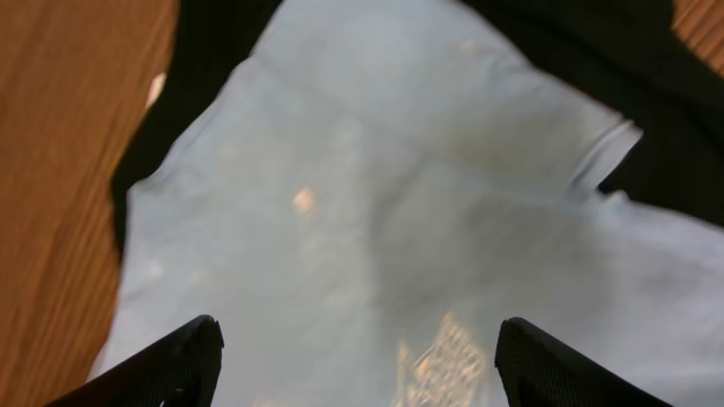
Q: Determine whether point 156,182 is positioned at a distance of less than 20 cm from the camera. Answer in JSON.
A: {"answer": false}
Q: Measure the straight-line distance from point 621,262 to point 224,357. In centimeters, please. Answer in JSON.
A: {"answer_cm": 28.4}
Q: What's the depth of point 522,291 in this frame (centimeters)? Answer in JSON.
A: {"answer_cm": 25.0}
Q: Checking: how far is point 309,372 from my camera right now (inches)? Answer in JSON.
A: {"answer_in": 10.5}
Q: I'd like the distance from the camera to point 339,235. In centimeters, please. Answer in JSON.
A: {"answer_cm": 26.0}
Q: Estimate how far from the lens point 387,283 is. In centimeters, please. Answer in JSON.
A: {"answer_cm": 26.0}
